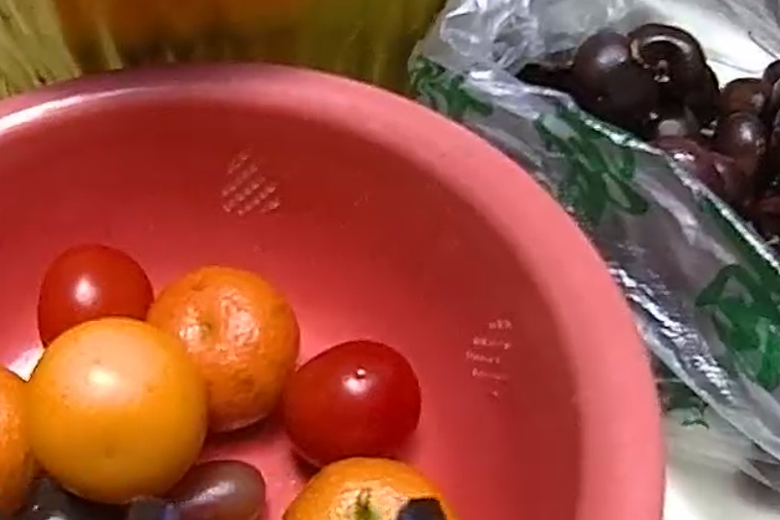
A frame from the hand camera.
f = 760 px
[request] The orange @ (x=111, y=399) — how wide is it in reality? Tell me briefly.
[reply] Around 1.4 in, I'd say.
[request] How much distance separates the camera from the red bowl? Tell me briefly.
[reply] The depth is 7.0 in.
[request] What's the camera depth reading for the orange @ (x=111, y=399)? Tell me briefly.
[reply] The depth is 5.5 in.
